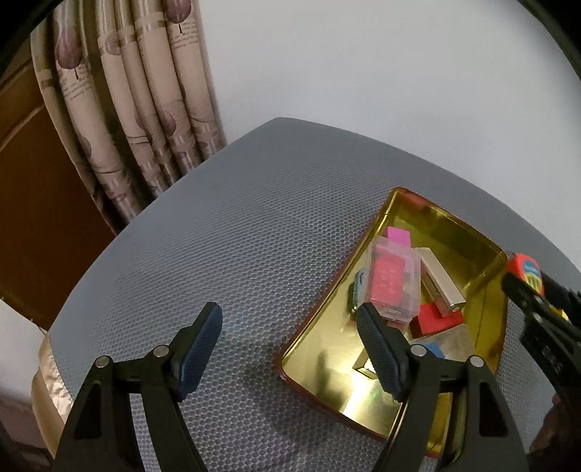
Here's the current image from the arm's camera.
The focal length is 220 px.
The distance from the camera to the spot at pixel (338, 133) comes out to 42.5 cm.
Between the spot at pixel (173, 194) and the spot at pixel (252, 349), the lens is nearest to the spot at pixel (252, 349).
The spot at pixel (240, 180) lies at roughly 33.7 cm from the camera.
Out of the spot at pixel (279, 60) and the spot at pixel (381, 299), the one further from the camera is the spot at pixel (279, 60).
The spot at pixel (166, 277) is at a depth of 23.7 cm.
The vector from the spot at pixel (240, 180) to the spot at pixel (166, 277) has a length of 18.6 cm.
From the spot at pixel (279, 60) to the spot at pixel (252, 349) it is 54.6 cm.
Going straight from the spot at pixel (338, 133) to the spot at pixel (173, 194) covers 34.8 cm.
